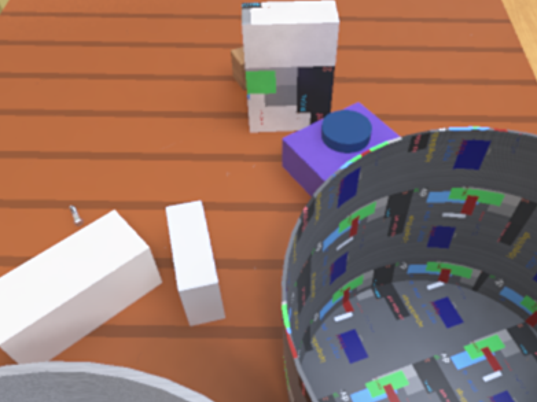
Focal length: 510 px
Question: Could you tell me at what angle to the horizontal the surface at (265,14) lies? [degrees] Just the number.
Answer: 0

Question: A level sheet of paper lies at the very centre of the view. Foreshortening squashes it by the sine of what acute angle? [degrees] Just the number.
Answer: 49

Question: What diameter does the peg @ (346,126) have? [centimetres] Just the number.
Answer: 3.9

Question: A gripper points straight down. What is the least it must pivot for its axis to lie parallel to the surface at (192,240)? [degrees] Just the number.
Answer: 90

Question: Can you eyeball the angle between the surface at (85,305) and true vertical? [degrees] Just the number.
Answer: 0

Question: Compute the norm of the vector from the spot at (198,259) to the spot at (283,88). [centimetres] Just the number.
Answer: 17.7

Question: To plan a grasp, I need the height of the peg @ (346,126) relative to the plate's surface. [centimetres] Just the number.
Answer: 1.0

